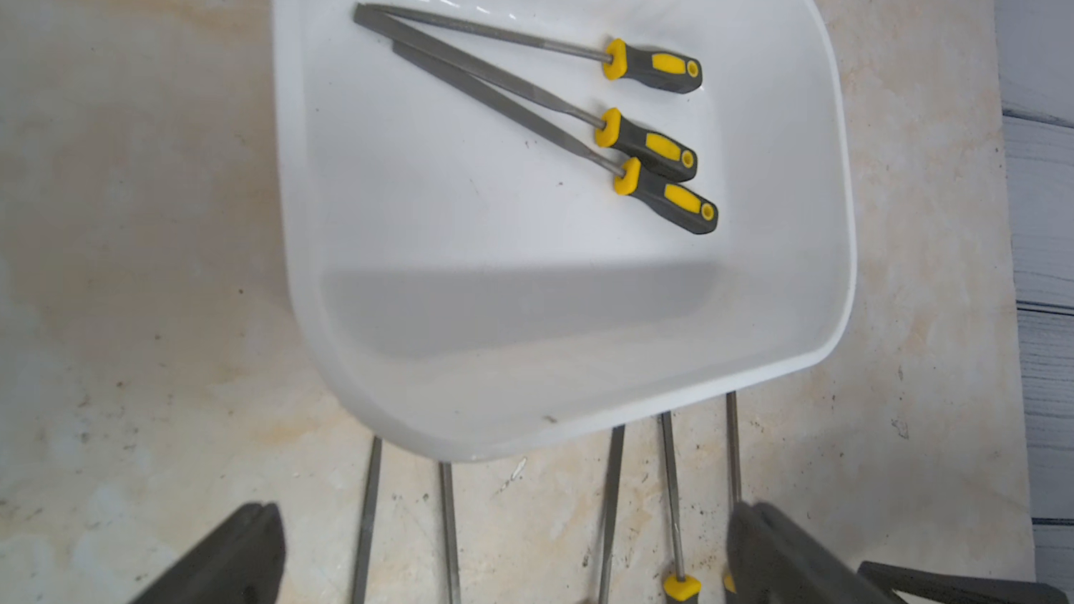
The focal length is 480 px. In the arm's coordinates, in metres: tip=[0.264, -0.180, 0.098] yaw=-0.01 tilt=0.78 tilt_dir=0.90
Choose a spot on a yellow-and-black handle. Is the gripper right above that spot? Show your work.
Yellow-and-black handle: at (663, 154)
Going straight down, the gripper lands at: (432, 468)
Offset right in the image: about 0.139 m
Offset up in the image: about 0.100 m
Image right, in the arm's axes = (cos(yaw), sin(yaw)) = (cos(-0.01), sin(-0.01)) = (1.000, -0.010)
Image up, in the arm's axes = (-sin(yaw), cos(yaw)) = (0.010, 1.000)
Move = offset right * image right + offset up * image up = 0.139 * (1.000, -0.010) + 0.100 * (0.010, 1.000) = (0.140, 0.099) m
Goal = tip + move = (0.264, -0.180) + (0.140, 0.099) = (0.404, -0.081) m
Distance to move = sqrt(0.140^2 + 0.099^2) = 0.171 m
Lined up (within 0.02 m)? 0.171 >= 0.02, so no
